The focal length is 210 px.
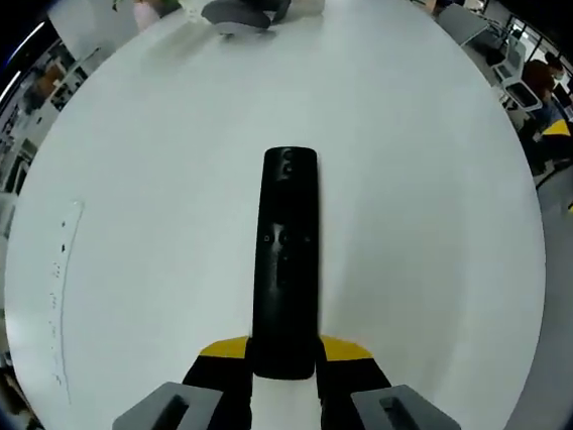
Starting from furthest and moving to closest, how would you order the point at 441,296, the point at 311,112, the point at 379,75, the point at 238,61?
1. the point at 238,61
2. the point at 379,75
3. the point at 311,112
4. the point at 441,296

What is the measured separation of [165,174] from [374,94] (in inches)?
8.69

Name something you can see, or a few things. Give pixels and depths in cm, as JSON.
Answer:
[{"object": "remote control", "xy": [285, 259], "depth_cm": 11.6}, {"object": "white table", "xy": [156, 153], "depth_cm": 17.7}]

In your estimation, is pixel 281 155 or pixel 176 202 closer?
pixel 281 155

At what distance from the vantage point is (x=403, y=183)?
15.1 cm

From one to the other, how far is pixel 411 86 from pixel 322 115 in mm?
140

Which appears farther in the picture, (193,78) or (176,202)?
(193,78)

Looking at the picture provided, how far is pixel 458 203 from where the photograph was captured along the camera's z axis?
5.60 inches

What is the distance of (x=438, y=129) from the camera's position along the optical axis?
0.556 feet

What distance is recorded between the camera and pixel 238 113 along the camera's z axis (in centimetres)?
18.4

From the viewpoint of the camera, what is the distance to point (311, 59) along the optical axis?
21.4 cm

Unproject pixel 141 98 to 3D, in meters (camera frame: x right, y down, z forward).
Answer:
(-0.207, -0.173, 0.220)

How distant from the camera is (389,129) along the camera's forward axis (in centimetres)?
16.9

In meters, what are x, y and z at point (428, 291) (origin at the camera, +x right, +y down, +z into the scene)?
(0.103, 0.053, 0.122)

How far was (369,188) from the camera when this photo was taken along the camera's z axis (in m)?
0.150

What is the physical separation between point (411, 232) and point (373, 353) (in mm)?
90

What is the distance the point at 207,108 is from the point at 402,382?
0.298 metres

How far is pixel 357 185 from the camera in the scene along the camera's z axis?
152 millimetres
